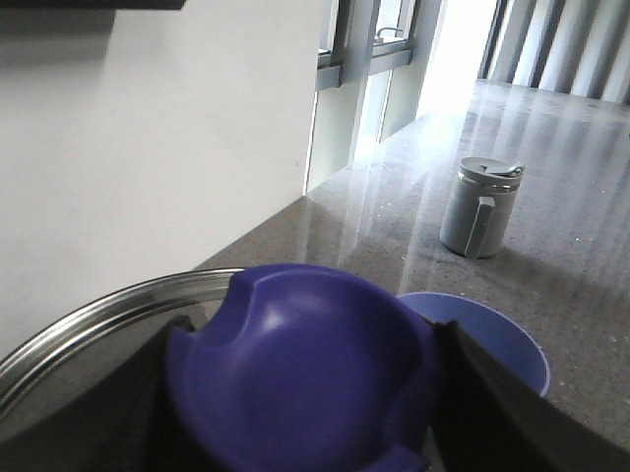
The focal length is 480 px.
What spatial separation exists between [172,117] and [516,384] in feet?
1.398

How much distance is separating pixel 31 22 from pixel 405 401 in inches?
12.99

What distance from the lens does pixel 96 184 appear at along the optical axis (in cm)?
39.8

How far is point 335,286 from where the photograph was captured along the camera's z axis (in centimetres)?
11.5

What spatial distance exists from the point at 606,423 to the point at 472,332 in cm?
13.3

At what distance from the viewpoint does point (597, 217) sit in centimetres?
83.5

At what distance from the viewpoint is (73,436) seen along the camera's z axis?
0.211 feet

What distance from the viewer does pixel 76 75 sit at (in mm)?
351

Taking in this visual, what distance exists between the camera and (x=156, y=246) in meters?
0.491

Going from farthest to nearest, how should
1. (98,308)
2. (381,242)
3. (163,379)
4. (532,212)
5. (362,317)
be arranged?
(532,212)
(381,242)
(98,308)
(362,317)
(163,379)

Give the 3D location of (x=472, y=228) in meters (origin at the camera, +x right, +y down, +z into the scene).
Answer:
(0.209, 0.017, 0.648)

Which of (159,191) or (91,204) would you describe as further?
(159,191)

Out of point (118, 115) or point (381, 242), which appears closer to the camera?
point (118, 115)

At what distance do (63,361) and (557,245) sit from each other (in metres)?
0.689

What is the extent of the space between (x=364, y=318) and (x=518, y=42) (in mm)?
2361

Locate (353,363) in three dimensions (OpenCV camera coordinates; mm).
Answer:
(8, 31, 104)

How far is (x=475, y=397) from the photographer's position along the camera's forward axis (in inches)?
3.31

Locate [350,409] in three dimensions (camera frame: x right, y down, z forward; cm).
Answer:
(0.7, 3.8, 9.5)

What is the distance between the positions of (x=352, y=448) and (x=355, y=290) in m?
0.036

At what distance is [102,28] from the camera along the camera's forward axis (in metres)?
0.356

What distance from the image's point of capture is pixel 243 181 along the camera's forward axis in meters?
0.608

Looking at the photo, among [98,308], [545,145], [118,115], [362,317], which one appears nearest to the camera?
[362,317]

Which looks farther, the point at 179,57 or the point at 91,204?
the point at 179,57
